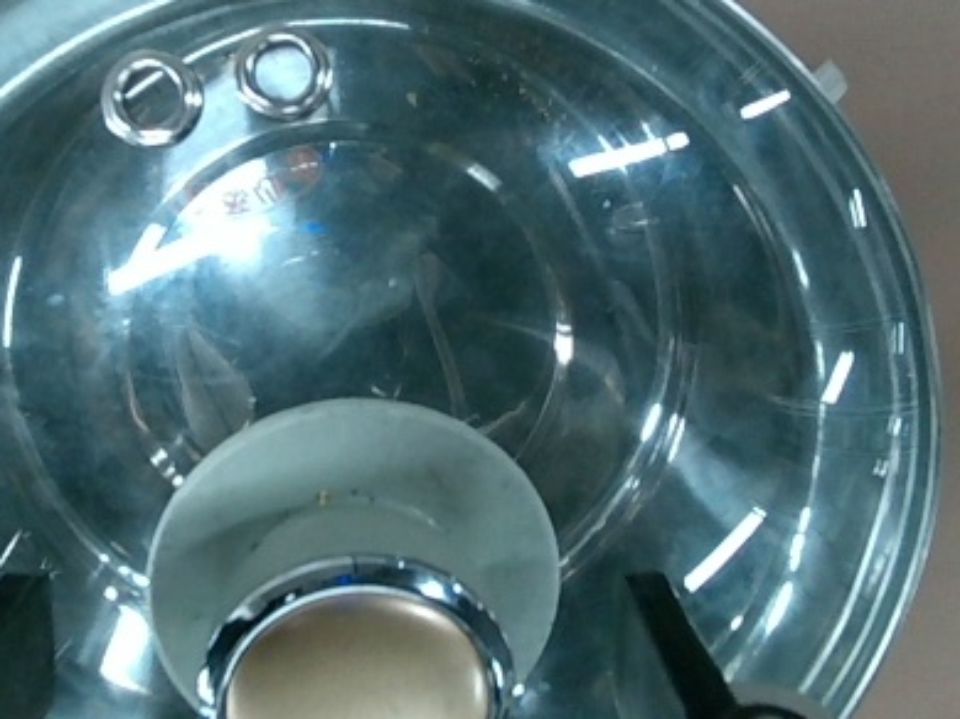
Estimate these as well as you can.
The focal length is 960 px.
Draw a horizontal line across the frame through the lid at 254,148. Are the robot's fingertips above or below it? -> below
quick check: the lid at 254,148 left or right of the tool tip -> left
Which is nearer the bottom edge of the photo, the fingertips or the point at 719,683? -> the point at 719,683
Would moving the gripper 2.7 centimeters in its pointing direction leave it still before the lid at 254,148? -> no
